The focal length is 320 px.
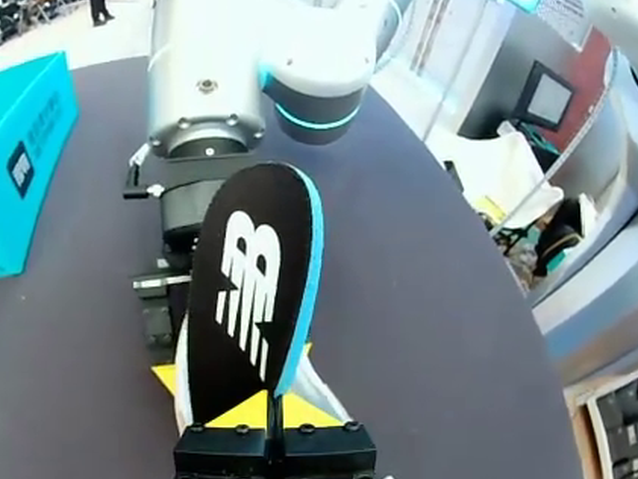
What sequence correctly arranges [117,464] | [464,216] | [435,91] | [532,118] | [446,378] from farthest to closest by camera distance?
1. [435,91]
2. [532,118]
3. [464,216]
4. [446,378]
5. [117,464]

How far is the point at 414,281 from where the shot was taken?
1.208 feet

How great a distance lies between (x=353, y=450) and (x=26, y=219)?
41.0cm

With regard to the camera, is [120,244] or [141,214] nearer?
[120,244]

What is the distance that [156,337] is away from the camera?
0.667 feet

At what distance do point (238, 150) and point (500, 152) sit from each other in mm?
1457

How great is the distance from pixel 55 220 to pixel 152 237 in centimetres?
14.2

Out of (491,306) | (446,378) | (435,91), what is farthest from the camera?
(435,91)

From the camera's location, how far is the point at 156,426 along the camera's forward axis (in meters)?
0.204

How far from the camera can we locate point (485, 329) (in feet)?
1.153

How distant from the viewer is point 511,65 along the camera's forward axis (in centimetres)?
134.0

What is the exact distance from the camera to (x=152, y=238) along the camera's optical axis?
317mm

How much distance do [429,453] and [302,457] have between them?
25.3cm

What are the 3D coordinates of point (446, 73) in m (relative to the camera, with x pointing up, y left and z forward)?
(1.746, -1.375, 2.864)

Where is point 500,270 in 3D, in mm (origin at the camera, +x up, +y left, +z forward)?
(-40, -275, 426)

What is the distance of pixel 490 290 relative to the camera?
0.394 m

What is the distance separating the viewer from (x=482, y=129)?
1.694 m

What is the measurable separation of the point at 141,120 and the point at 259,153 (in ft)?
0.724

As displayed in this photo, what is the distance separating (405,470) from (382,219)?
0.302m

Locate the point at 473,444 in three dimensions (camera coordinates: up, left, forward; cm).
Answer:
(-20.5, -17.0, 25.6)

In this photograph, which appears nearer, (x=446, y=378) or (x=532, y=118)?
(x=446, y=378)

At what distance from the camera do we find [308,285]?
0.107 metres

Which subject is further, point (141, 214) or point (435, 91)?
point (435, 91)
